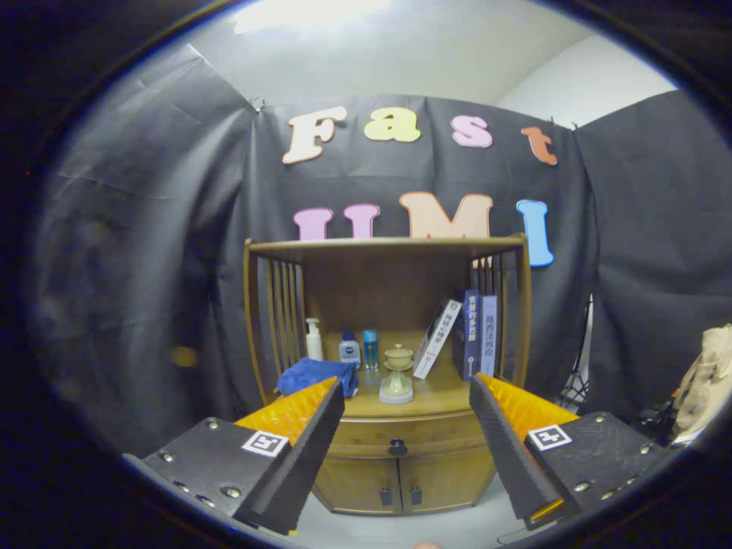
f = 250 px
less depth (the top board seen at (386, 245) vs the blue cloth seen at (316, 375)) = the top board
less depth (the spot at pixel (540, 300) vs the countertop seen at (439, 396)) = the countertop seen at (439, 396)
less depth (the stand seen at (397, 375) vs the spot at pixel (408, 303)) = the stand seen at (397, 375)
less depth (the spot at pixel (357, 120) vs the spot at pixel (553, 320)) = the spot at pixel (553, 320)
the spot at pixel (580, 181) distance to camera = 82.2 centimetres
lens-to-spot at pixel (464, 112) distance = 91.4 centimetres
